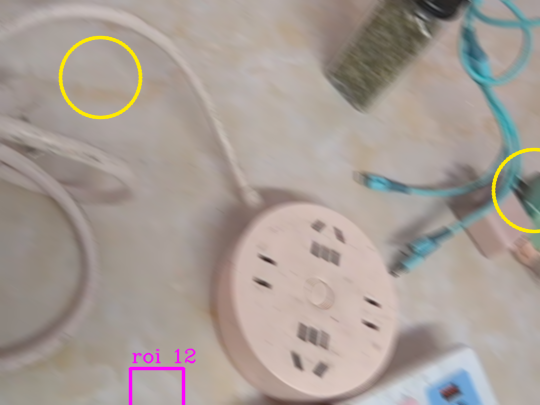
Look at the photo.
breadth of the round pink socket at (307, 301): 104 mm
